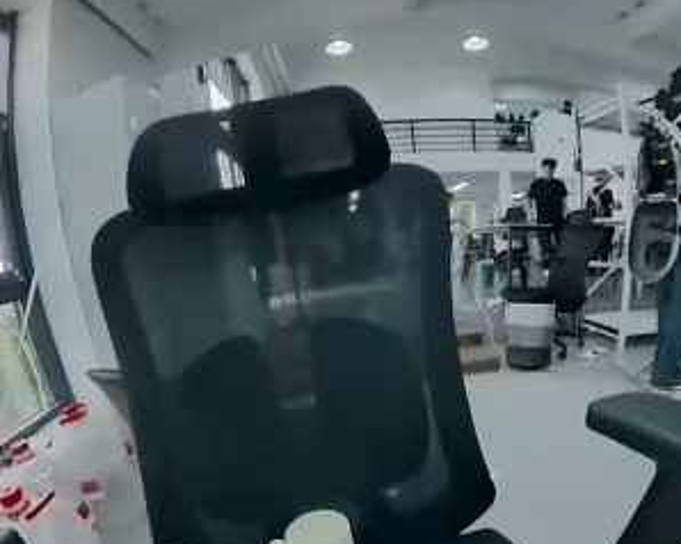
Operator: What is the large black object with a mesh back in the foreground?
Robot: An office chair
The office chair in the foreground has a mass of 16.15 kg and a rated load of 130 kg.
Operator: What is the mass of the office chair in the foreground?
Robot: 16.15 kg
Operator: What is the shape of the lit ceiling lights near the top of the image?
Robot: The lit ceiling lights are round.
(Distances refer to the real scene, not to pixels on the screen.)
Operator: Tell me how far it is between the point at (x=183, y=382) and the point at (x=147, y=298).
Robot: 12.7 cm
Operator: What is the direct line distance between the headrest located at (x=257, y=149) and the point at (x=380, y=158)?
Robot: 16.5 cm
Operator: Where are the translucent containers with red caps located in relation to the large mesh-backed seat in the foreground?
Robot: The containers are to the left of the seat, near the floor.
